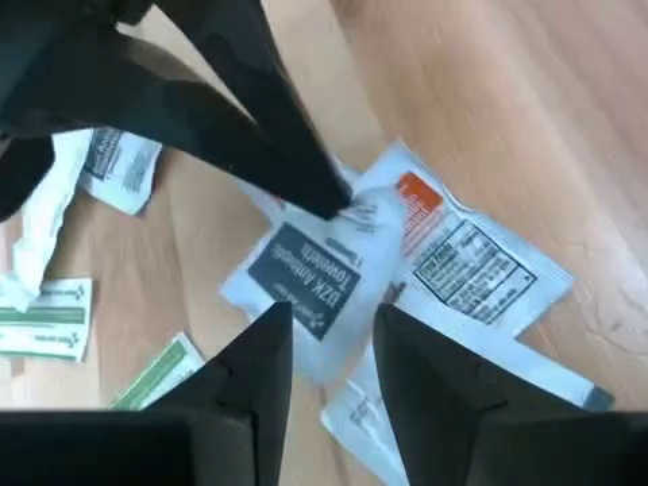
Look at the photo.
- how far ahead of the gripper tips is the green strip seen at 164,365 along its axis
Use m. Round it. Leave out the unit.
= 0.04
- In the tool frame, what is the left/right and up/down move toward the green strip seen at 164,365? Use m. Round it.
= left by 0.06; down by 0.04
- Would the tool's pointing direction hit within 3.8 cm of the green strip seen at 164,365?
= no
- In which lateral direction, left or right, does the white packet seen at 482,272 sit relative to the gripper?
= right
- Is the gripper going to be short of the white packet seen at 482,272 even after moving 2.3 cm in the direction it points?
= no
